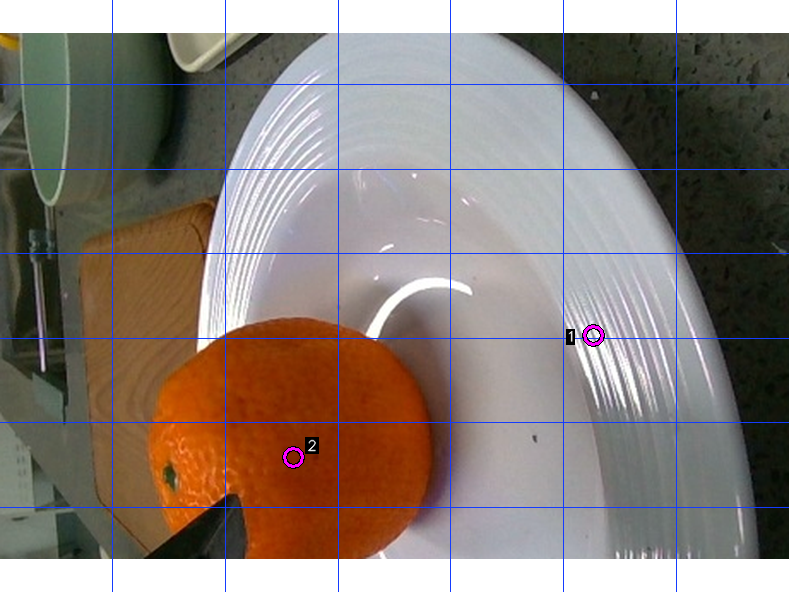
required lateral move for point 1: right
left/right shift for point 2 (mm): left 46
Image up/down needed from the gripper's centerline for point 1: up
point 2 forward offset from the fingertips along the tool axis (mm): 49
